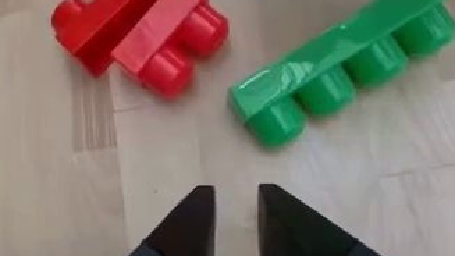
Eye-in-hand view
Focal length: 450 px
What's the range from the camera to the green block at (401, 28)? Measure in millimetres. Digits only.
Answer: 237
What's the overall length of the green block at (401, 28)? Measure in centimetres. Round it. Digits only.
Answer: 12
